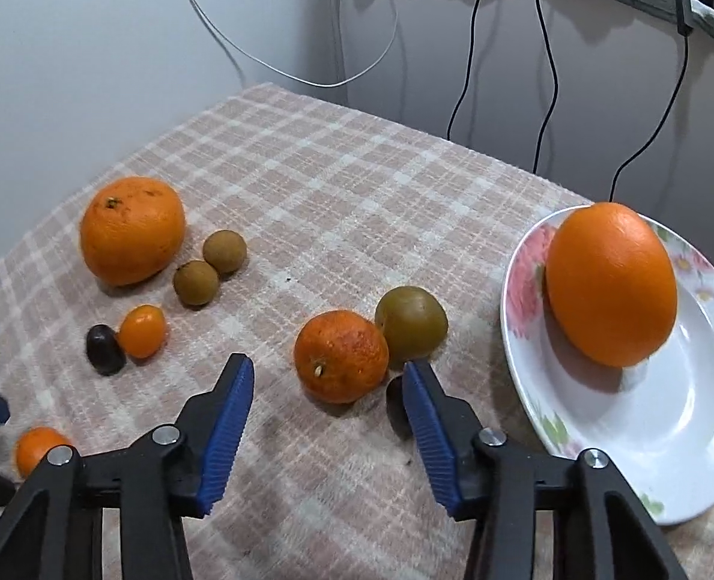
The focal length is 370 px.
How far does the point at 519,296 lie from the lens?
6.15 inches

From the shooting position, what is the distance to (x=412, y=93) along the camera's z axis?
1.547 feet

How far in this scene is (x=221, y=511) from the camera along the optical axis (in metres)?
0.126

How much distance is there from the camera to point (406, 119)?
20.10 inches

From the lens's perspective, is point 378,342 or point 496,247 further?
point 496,247

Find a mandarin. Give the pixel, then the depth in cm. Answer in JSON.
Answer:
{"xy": [341, 356], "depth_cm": 13.9}

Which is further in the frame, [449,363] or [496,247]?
[496,247]

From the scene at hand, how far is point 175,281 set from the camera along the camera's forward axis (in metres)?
0.187

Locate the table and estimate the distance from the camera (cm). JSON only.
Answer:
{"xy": [422, 192], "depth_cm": 24.8}

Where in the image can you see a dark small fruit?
(396,403)

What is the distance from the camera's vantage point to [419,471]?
138 millimetres

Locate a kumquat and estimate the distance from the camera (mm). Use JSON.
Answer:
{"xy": [141, 331], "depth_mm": 162}

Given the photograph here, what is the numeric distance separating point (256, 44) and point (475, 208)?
35.0 centimetres

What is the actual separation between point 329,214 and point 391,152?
0.275 feet

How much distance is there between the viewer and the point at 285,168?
0.900ft

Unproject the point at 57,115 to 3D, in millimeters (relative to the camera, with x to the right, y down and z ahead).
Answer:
(-277, -162, 232)

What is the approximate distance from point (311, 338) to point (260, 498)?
71 millimetres

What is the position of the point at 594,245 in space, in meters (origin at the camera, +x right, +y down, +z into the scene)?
(0.099, -0.017, 0.130)

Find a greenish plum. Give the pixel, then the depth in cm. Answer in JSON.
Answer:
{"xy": [411, 323], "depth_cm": 15.7}

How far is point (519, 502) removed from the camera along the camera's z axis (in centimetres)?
5.8

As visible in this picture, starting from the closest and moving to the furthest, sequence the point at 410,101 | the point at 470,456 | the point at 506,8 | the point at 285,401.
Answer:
the point at 470,456
the point at 285,401
the point at 506,8
the point at 410,101

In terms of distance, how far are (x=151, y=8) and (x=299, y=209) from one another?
0.916 feet

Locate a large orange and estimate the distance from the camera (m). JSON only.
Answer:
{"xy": [611, 283], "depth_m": 0.124}
